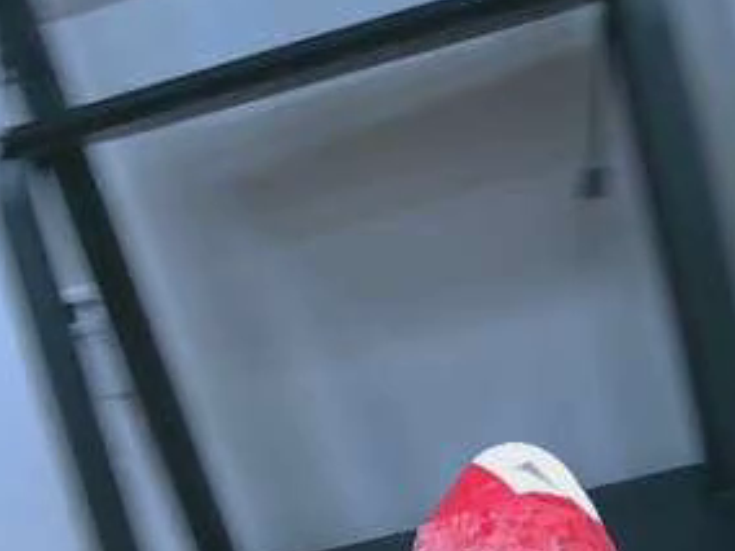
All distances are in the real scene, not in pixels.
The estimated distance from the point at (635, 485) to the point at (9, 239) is 0.648 meters.
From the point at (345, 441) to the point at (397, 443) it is 0.059 meters.
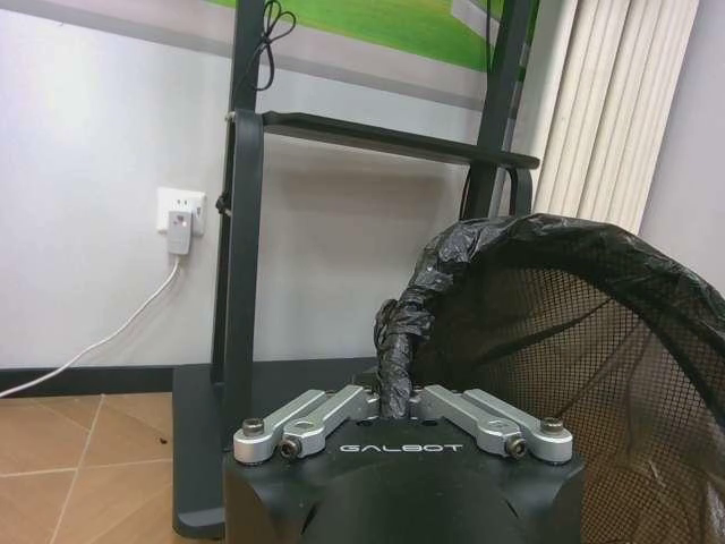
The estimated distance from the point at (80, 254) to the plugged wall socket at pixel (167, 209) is 0.182 meters.
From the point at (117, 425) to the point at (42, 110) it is 0.581 meters.
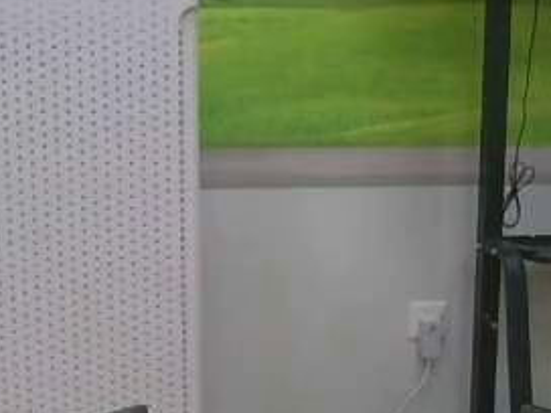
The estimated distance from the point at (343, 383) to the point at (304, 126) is 0.580 meters.
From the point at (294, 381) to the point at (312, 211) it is 0.383 meters.
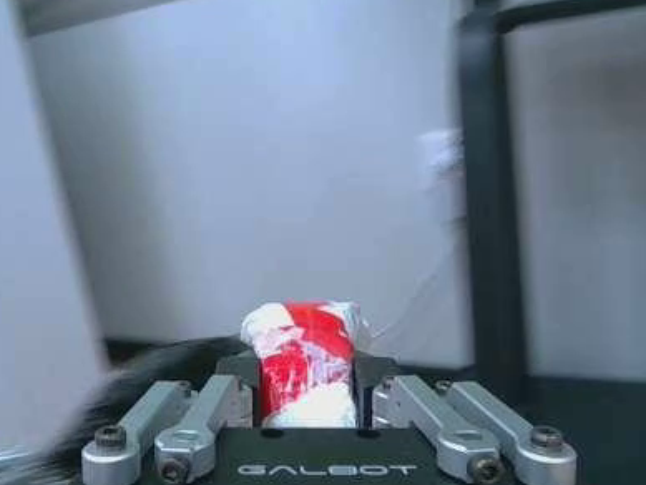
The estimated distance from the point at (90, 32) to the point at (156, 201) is 0.289 meters.
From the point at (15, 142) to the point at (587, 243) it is 0.693 meters.
